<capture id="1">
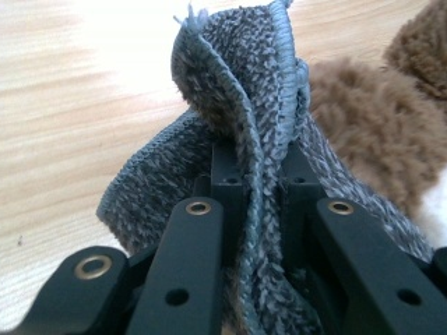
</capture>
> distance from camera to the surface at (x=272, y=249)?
Around 8.3 centimetres
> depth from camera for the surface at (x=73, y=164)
Around 21.2 centimetres
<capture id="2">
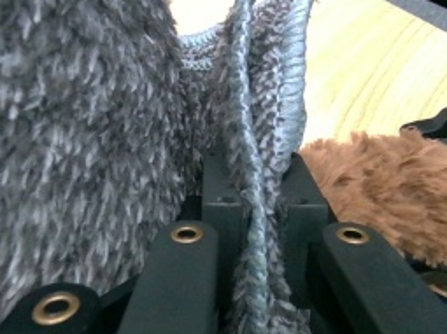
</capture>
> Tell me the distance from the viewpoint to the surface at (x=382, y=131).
Around 26.6 centimetres
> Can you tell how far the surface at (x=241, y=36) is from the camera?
Around 10.9 centimetres
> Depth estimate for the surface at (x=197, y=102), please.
Around 13.3 centimetres
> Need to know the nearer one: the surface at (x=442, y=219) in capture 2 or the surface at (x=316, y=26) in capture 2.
The surface at (x=442, y=219) in capture 2
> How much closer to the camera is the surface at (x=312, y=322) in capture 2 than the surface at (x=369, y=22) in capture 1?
28.6 centimetres
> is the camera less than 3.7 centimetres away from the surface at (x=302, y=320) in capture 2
Nope
